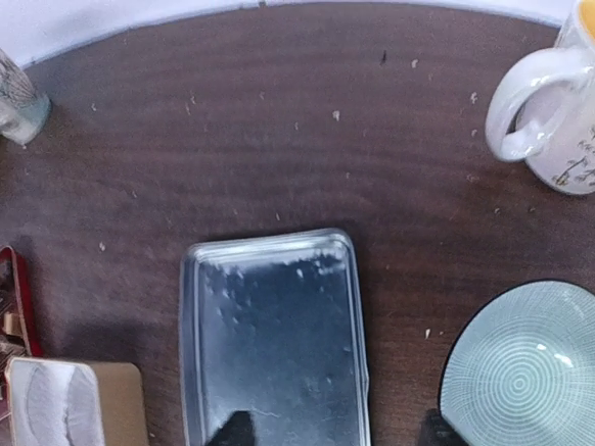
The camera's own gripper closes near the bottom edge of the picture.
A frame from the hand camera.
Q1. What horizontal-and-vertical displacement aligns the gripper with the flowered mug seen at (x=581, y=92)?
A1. 13.0 cm to the right, then 10.5 cm up

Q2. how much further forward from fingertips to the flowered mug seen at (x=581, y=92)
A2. 9.5 cm

